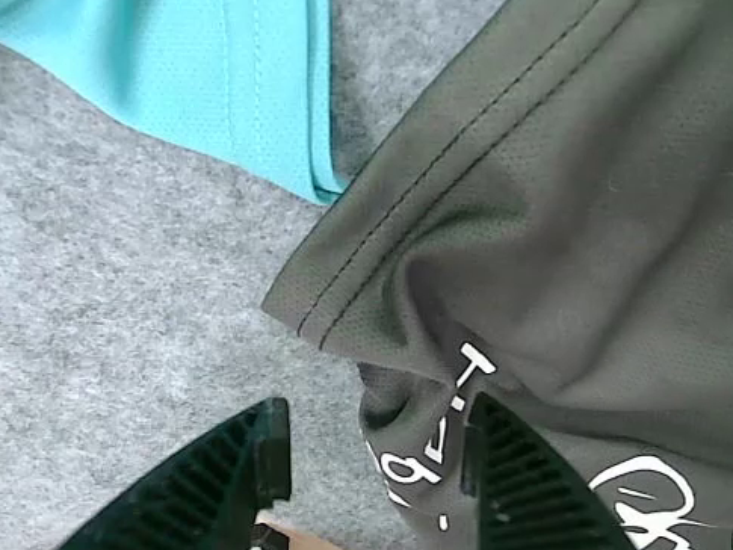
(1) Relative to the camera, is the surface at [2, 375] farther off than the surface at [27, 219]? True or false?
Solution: True.
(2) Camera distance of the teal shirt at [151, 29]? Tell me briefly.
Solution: Somewhere near 0.135 meters.
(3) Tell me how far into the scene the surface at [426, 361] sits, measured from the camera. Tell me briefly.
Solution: 0.174 meters, roughly.
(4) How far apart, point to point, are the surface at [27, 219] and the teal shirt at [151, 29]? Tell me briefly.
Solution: Somewhere around 0.060 meters.
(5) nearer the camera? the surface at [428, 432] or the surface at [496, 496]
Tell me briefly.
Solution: Looks like the surface at [496, 496].
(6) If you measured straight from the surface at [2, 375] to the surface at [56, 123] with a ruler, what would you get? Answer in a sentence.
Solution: They're about 0.084 meters apart.
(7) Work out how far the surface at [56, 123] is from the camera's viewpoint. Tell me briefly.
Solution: Roughly 0.150 meters.
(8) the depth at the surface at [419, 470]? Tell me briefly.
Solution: Around 0.198 meters.
